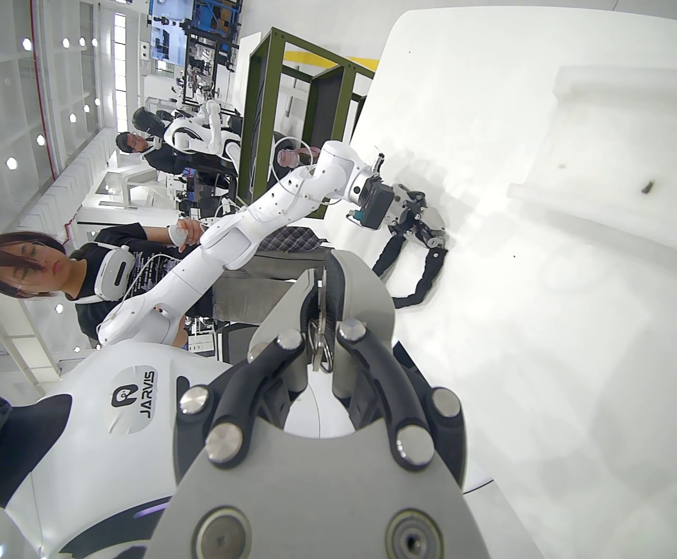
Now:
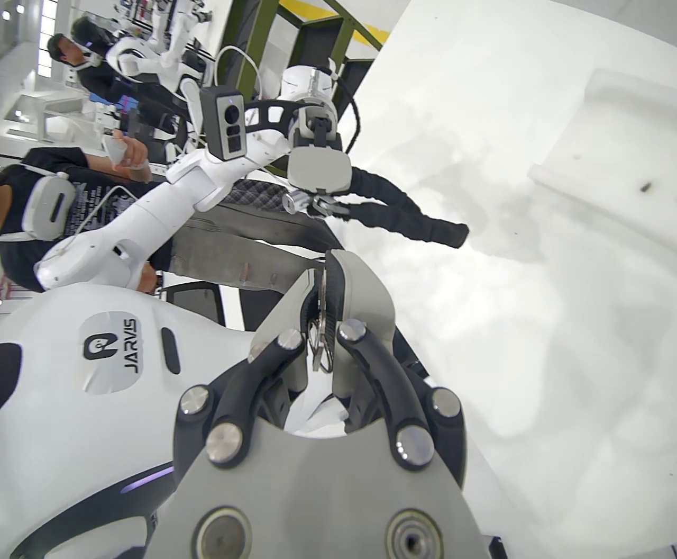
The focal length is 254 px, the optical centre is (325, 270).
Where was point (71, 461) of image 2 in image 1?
[95, 487]
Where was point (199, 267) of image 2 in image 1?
[237, 311]
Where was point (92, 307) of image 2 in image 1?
[124, 363]
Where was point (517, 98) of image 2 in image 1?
[491, 116]
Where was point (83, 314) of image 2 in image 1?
[117, 369]
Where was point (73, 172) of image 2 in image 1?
[132, 245]
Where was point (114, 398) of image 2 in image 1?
[130, 438]
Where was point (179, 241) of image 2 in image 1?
[217, 290]
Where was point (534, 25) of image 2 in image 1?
[498, 37]
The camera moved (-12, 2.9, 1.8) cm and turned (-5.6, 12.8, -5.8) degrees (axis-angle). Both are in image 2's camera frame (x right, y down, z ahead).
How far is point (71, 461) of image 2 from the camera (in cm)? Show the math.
Match in image 1: (95, 487)
Lens distortion: too large to triangulate
Depth by eye ≈ 20.4 cm
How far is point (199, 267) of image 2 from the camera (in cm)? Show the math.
Match in image 1: (237, 311)
Lens distortion: small
With the camera's turn undone = (237, 311) rotated by (5.6, -12.8, 5.8) degrees = (165, 276)
Parallax in x = 165 − 199 = -34 px
Pixels from centre = 165 − 325 = -160 px
Depth = (focal length × move right − pixels from centre × move ahead) ÷ parallax = (254 × (-12) − (-160) × 1.8) ÷ (-34) = (-3048 − (-288)) ÷ (-34) = -2760 ÷ (-34) = 81.2 cm
